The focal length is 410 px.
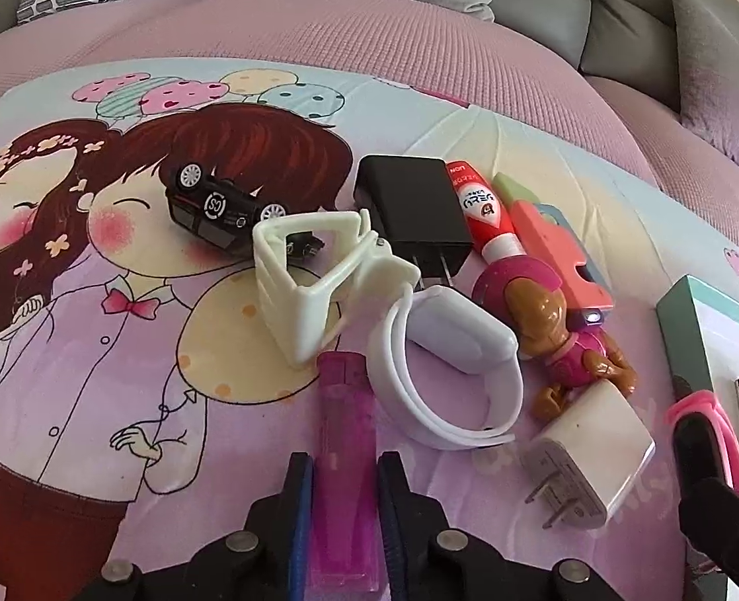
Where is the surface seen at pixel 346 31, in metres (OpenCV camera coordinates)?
(-0.021, -0.322, 0.405)

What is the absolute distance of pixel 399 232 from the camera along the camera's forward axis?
0.158 metres

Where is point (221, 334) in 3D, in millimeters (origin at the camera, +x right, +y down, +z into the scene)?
(-56, 12, 147)

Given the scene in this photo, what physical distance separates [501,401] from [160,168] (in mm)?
197

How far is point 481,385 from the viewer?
0.151m

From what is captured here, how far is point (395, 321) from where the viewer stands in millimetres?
128

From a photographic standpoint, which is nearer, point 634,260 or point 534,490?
point 534,490

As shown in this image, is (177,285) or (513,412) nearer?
(513,412)

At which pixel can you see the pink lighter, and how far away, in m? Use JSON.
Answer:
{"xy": [344, 469], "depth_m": 0.116}

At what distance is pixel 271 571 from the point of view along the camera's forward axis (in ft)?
0.211

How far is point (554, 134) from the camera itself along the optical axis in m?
0.347

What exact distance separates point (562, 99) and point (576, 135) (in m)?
0.092

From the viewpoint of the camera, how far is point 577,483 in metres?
0.116

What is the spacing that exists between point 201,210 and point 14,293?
0.334ft

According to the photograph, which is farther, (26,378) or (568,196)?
(568,196)

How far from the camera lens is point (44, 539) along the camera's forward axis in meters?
0.084

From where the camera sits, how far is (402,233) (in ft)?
0.518

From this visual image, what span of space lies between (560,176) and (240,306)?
23.3cm
